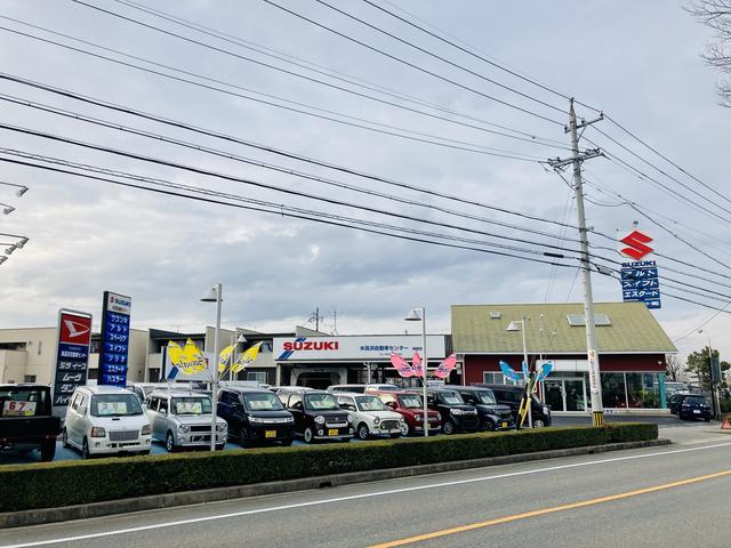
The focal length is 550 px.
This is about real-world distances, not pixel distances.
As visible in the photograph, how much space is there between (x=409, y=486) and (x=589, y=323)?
12202mm

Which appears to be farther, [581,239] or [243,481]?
[581,239]

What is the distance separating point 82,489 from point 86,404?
5715 millimetres

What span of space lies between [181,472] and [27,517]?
2.58 m

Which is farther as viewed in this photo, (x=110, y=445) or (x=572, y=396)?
(x=572, y=396)

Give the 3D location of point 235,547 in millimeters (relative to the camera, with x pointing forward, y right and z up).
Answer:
(6805, -1601, -3378)

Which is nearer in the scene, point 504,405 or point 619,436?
point 619,436

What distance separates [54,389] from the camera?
18219mm

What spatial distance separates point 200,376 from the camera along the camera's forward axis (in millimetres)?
43344

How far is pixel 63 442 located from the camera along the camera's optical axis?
16422mm

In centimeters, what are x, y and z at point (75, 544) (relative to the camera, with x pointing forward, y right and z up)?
(727, -382, -356)

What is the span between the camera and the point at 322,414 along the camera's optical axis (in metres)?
18.3

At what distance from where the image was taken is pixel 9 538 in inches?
305

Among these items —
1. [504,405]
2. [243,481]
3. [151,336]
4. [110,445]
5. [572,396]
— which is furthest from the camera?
[151,336]

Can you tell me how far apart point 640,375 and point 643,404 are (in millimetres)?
1960

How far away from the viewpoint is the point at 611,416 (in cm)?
3441

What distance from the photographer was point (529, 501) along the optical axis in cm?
938

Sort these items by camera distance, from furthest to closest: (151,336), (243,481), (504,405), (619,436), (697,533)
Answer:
(151,336) → (504,405) → (619,436) → (243,481) → (697,533)

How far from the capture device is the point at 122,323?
66.8 ft

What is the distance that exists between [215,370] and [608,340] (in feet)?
104

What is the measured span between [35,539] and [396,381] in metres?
33.1

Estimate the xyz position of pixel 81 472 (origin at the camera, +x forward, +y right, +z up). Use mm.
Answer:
(9445, -4865, -3396)

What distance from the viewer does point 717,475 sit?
40.2ft
